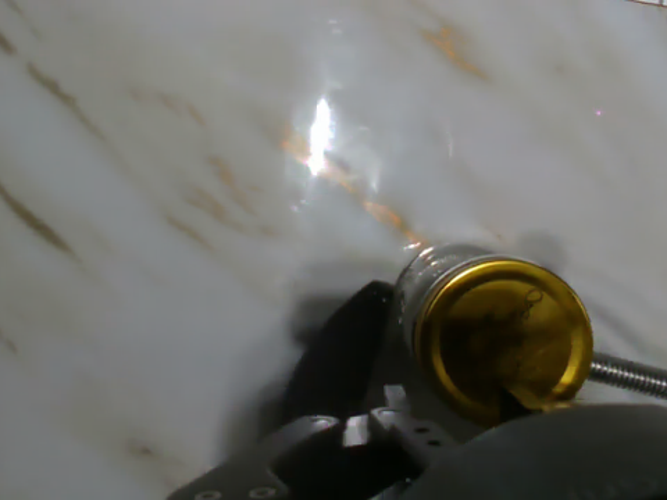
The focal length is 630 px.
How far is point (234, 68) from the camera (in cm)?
33.5
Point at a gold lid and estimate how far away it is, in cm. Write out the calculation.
Location: (503, 328)
Endpoints: (427, 374), (582, 304)
Size in pixels = √((582 − 427)² + (374 − 304)²) = 170 px
Actual size ≈ 6.8 cm
Distance = focal length × actual size / size in pixels = 630 × 6.8 / 170 = 25.2 cm
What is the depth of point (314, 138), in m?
0.338
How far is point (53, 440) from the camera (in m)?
0.344
